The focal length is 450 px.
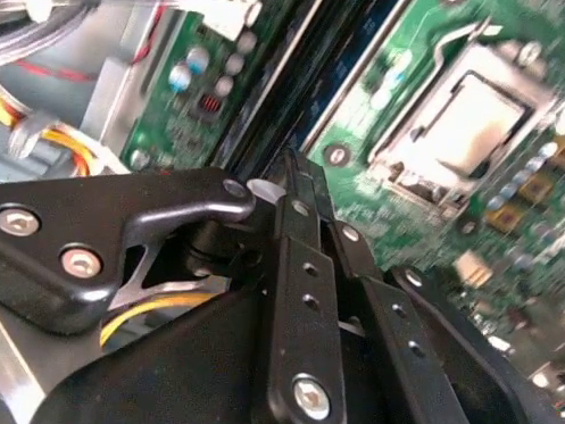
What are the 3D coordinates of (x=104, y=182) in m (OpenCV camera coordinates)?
(-0.038, -0.006, 0.094)

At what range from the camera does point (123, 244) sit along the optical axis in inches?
3.23

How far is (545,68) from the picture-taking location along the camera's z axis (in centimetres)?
17.8

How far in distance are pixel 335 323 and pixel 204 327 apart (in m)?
0.025

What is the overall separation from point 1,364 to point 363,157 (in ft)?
0.516

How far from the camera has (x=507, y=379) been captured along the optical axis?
0.099 m

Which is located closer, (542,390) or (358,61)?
(358,61)

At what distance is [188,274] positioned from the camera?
113 millimetres

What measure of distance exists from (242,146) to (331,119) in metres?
0.038

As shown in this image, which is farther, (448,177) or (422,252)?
(422,252)

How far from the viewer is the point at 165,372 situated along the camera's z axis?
6.6 cm

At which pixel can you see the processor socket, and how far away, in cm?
(465, 134), 18.6 cm

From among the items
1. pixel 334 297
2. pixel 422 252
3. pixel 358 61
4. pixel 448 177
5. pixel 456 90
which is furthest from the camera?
pixel 422 252

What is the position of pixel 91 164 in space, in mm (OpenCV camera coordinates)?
(-75, -19, 174)

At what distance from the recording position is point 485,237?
0.725 feet

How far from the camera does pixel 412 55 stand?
174mm

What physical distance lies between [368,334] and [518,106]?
0.441ft

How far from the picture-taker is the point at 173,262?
0.113 meters
